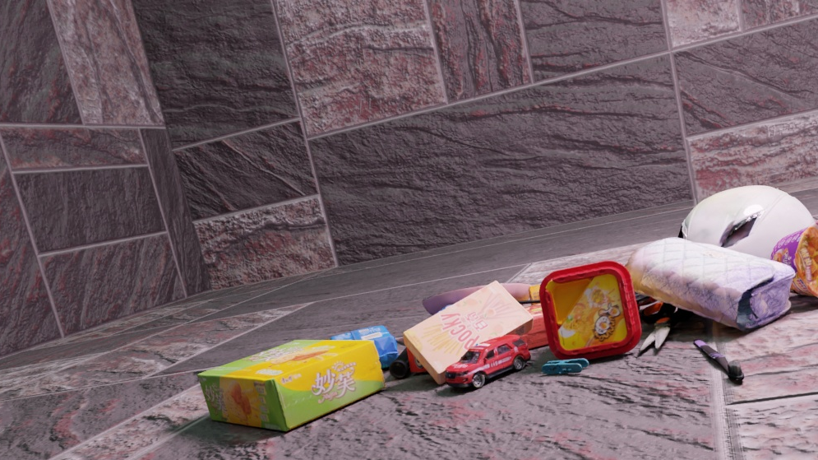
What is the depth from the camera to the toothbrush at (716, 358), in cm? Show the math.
Edge pixels: (698, 339), (742, 380)
Actual size across the line of sight: about 6.5 cm
Size in pixels = sqrt((742 - 698)^2 + (380 - 339)^2) = 60 px
Focal length: about 750 px
Depth = focal length * actual size / size in pixels = 750 * 6.5 / 60 = 81.2 cm
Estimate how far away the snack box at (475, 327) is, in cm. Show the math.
Edge pixels: (418, 360), (516, 298)
Actual size across the line of sight: about 15.5 cm
Size in pixels = sqrt((516 - 418)^2 + (360 - 298)^2) = 116 px
Depth = focal length * actual size / size in pixels = 750 * 15.5 / 116 = 100.2 cm
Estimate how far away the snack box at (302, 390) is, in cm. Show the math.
Edge pixels: (208, 413), (378, 356)
Actual size across the line of sight: about 23.8 cm
Size in pixels = sqrt((378 - 208)^2 + (413 - 356)^2) = 179 px
Depth = focal length * actual size / size in pixels = 750 * 23.8 / 179 = 99.7 cm
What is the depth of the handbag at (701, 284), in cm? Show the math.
Edge pixels: (628, 261), (790, 303)
Actual size across the line of sight: about 21.8 cm
Size in pixels = sqrt((790 - 628)^2 + (303 - 261)^2) = 167 px
Depth = focal length * actual size / size in pixels = 750 * 21.8 / 167 = 97.9 cm
